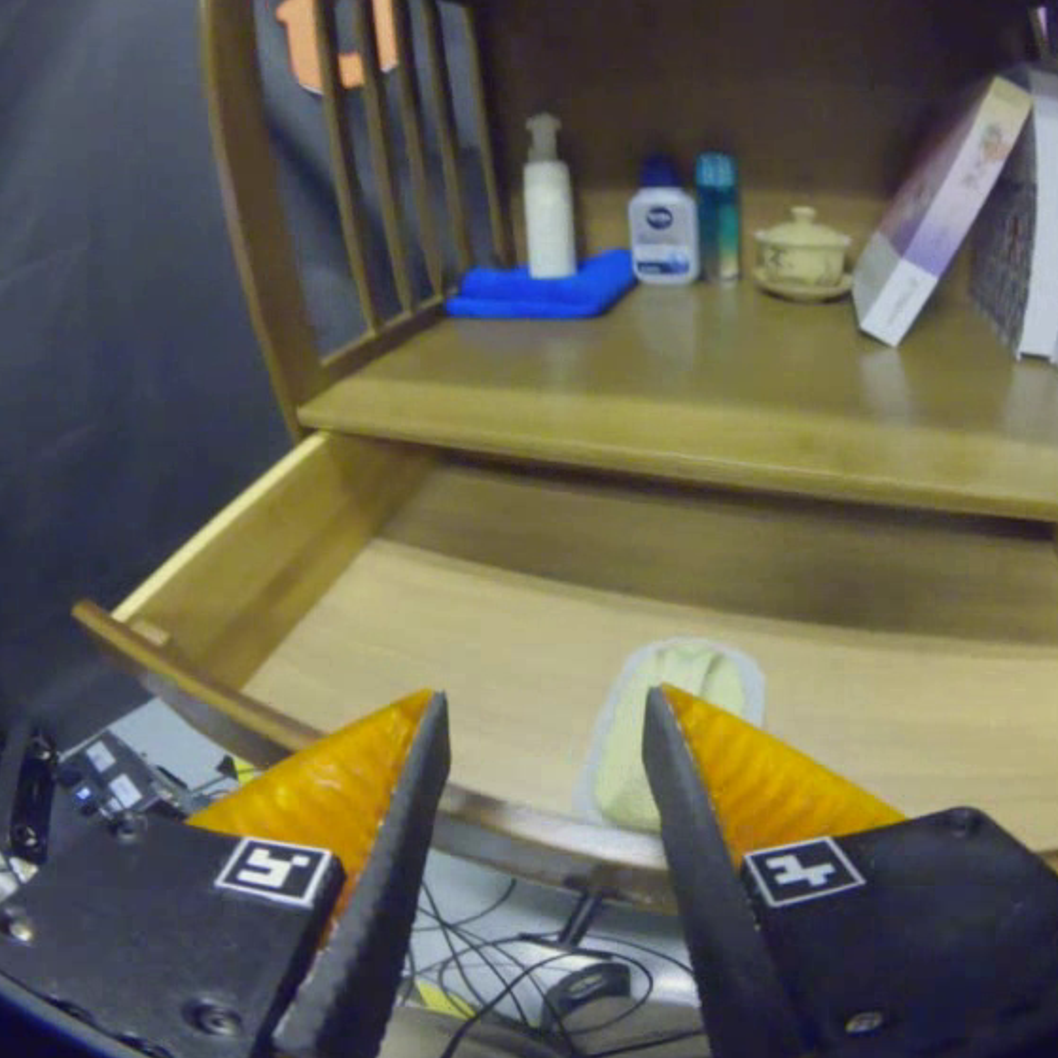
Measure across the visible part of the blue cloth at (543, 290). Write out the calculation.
Actual size ≈ 16.7 cm
Opposite edges: (445, 303), (634, 279)
Size in the image = √((634 − 445)² + (303 − 279)²) = 191 px
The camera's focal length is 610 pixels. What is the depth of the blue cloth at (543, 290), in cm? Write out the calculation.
Distance = focal length × actual size / size in the image = 610 × 16.7 / 191 = 53.3 cm
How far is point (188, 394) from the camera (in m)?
1.035
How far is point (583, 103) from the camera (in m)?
0.493
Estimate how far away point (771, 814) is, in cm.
8.1
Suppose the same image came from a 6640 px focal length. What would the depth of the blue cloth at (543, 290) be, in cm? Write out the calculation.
Distance = focal length × actual size / size in the image = 6640 × 16.7 / 191 = 580.6 cm
